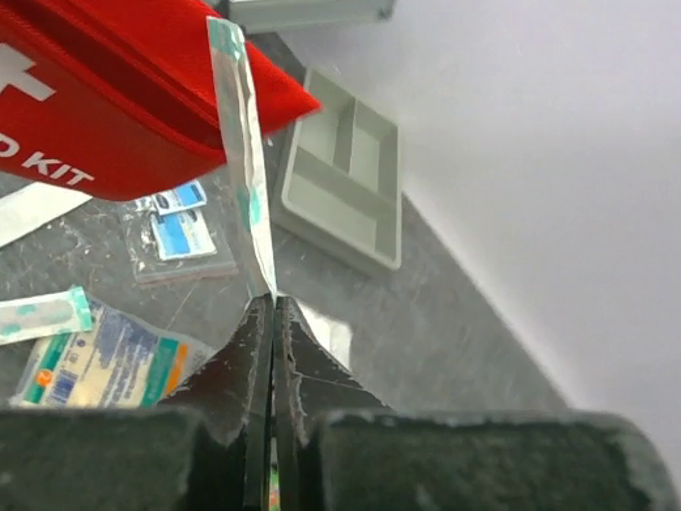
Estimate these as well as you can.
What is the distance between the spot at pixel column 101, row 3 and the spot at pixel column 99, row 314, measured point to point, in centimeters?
25.8 centimeters

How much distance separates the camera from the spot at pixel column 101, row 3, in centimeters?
15.4 centimeters

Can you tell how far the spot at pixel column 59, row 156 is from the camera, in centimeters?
20.9 centimeters

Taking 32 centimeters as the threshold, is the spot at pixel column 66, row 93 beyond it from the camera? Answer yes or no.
No

